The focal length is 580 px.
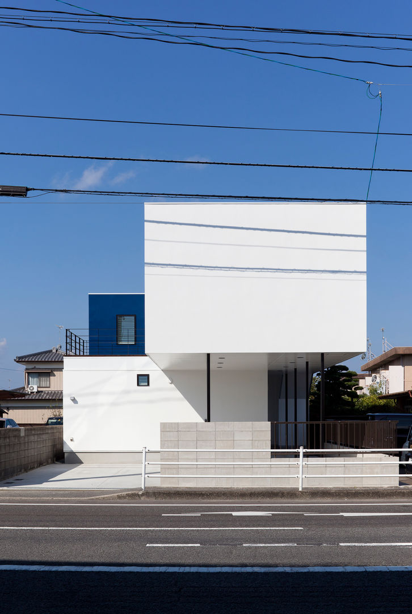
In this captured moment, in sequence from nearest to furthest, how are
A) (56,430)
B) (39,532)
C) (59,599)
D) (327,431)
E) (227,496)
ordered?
(59,599) → (39,532) → (227,496) → (327,431) → (56,430)

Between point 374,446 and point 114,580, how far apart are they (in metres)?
9.66

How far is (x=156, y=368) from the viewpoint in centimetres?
2092

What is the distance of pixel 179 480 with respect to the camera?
1344 centimetres

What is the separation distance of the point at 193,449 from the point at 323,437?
524 cm

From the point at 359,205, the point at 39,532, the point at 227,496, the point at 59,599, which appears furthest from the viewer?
the point at 359,205

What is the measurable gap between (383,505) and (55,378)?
45142 millimetres

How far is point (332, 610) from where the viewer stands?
5121mm

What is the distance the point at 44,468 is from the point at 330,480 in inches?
366

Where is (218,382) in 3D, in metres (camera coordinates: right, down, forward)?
(0.43, 2.63, 20.23)

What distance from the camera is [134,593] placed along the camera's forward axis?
5.57 m

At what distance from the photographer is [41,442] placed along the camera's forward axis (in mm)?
18391

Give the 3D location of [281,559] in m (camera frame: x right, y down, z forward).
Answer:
(0.91, 3.01, 6.92)

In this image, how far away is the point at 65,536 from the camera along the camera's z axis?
323 inches

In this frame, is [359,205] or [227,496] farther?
[359,205]

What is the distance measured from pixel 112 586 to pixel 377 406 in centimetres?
2635

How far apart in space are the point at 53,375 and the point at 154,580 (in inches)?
1934

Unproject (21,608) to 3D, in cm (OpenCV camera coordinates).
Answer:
(-165, 269, 518)

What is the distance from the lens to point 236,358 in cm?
1622

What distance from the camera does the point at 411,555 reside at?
281 inches

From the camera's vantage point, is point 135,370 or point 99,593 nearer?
point 99,593

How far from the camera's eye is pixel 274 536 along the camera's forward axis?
8227 mm

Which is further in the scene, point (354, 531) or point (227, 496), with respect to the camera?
point (227, 496)
